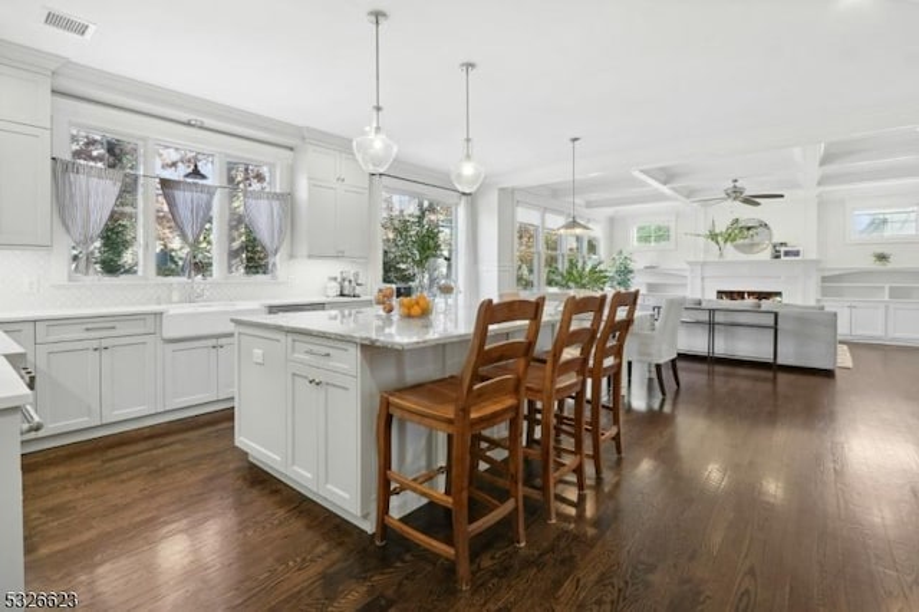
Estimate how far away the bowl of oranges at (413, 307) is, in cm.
278.3
